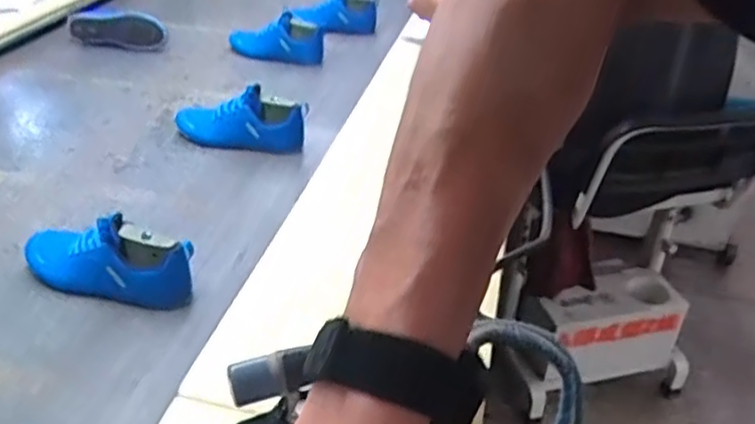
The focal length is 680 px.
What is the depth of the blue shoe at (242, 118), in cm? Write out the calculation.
Edge pixels: (176, 114), (304, 126)
Physical span across the view ≈ 21.2 cm
Span in pixels = √((304 - 176)² + (126 - 114)²) = 129 px
Distance from the camera = focal length × physical span / span in pixels = 680 × 21.2 / 129 = 111.8 cm
